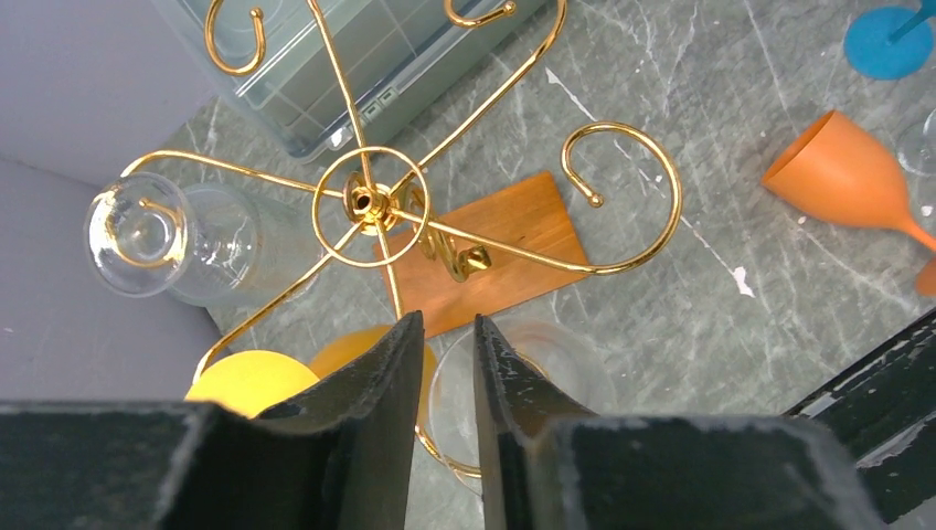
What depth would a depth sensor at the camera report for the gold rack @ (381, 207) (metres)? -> 0.218
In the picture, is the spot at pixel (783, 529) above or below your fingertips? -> below
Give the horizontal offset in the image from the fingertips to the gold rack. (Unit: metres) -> 0.034 to the left
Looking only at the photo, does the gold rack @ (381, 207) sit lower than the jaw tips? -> no
